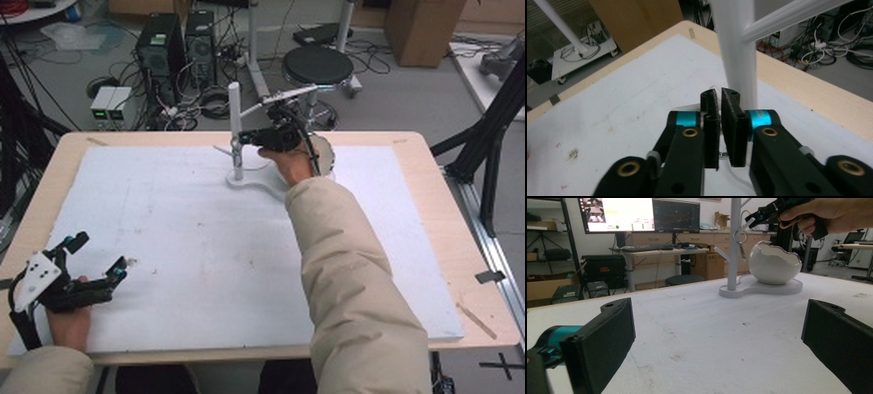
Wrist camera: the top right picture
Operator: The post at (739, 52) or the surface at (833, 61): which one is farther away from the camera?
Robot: the surface at (833, 61)
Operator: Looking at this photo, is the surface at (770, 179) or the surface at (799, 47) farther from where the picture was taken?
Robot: the surface at (799, 47)
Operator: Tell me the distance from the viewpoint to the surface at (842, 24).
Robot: ~117.6 centimeters
